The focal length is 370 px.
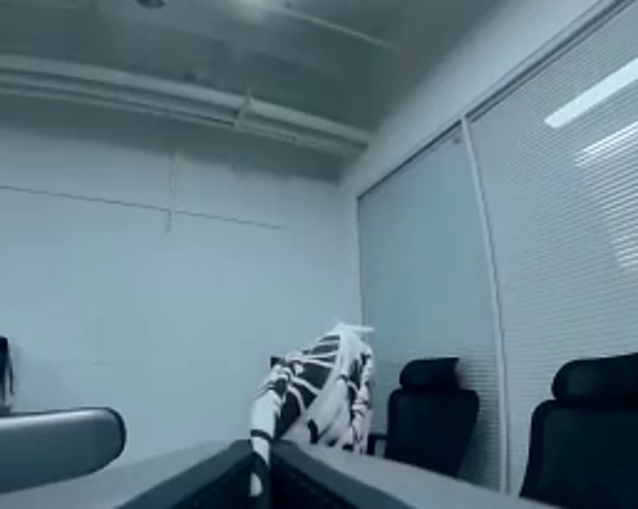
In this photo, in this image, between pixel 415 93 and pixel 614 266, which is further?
pixel 415 93

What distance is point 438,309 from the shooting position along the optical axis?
6.273 ft

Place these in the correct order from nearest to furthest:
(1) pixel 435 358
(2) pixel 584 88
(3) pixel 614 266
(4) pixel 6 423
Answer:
(4) pixel 6 423 < (3) pixel 614 266 < (2) pixel 584 88 < (1) pixel 435 358

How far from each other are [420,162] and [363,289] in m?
0.926

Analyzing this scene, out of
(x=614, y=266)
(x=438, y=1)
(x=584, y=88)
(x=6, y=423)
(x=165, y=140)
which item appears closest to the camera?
(x=6, y=423)

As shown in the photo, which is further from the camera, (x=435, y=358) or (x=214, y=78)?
(x=214, y=78)

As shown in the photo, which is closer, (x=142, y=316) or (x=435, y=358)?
(x=435, y=358)

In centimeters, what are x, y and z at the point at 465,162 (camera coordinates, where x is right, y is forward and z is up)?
(75.1, 184.7, 46.6)

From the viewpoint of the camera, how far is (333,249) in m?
2.837

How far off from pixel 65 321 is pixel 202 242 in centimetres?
101.7

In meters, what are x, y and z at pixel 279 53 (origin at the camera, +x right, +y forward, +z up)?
(-0.254, 2.428, 1.411)

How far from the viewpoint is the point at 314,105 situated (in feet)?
9.784

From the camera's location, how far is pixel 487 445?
4.845 feet

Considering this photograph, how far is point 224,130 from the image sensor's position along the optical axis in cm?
278.3

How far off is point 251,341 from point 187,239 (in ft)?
2.652

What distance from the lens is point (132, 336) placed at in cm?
206.4

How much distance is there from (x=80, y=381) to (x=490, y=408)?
216.9 cm

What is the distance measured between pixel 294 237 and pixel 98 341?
1519mm

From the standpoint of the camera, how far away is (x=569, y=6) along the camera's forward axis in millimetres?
1293

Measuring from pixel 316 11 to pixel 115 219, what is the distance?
2.069 m

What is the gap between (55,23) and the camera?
207.8cm

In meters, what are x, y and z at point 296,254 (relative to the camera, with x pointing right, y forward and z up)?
(-0.160, 2.701, 0.000)

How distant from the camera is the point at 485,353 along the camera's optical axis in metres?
1.592
